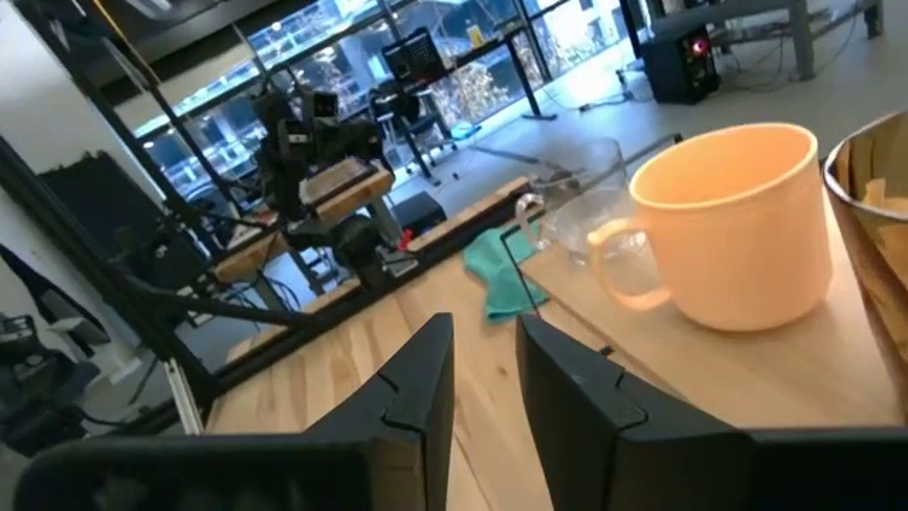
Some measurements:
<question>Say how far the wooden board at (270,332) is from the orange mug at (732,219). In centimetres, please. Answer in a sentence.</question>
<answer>It comes to 91 centimetres.</answer>
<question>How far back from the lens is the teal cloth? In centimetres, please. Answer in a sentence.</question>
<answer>I'd estimate 79 centimetres.</answer>
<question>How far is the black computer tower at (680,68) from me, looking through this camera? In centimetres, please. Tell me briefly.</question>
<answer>Maybe 328 centimetres.</answer>
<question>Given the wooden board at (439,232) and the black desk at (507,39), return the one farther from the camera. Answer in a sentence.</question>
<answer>The farther one is the black desk.</answer>
